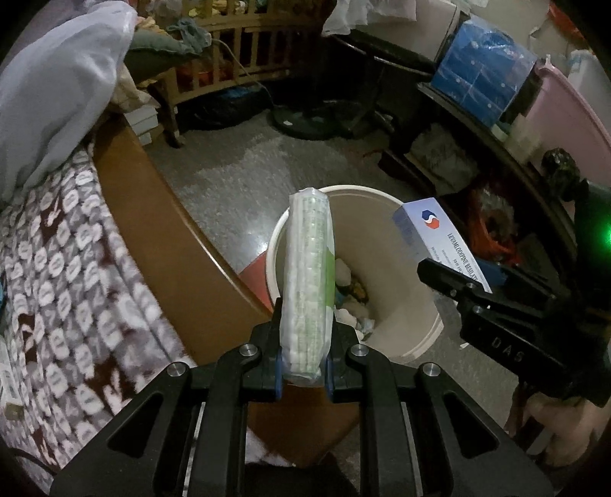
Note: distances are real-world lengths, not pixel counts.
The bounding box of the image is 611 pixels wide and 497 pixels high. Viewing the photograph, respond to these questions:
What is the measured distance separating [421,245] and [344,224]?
10.33 inches

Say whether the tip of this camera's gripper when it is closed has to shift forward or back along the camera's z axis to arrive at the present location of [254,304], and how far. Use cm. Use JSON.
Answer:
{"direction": "forward", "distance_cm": 3.6}

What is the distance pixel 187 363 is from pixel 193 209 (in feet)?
2.29

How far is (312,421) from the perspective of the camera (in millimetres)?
131

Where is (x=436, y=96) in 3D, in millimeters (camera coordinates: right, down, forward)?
(462, -529, 584)

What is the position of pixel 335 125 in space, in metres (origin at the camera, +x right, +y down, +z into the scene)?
(0.163, -0.603, 1.023)

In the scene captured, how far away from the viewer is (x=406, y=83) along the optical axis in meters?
0.80

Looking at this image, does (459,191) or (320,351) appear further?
(459,191)

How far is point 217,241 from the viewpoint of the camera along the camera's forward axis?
690 mm

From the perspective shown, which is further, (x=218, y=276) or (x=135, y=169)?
(x=135, y=169)

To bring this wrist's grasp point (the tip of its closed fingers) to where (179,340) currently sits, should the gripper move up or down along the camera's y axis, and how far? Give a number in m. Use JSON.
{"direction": "down", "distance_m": 0.024}

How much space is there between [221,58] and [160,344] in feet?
3.31

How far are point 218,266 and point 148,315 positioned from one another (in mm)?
68

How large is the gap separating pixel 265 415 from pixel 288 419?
0.051 feet

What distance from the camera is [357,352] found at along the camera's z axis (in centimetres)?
7.6

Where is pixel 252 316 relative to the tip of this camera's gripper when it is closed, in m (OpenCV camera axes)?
(-0.035, 0.013, 0.031)

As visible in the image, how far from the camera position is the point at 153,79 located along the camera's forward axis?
36.5 cm

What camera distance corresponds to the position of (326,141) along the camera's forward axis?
1.01 metres

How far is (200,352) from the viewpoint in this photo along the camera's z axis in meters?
0.14

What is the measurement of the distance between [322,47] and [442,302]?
1069mm

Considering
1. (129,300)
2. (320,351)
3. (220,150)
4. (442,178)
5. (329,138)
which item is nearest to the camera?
(320,351)

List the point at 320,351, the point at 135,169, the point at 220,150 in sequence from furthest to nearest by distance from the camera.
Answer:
the point at 220,150 > the point at 135,169 > the point at 320,351

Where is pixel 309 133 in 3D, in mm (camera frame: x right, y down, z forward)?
(34, -515, 959)

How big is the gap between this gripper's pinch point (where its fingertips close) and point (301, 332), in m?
0.05

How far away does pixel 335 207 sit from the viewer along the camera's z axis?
0.37 m

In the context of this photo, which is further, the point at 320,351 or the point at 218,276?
the point at 218,276

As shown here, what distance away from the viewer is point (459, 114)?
1.815 ft
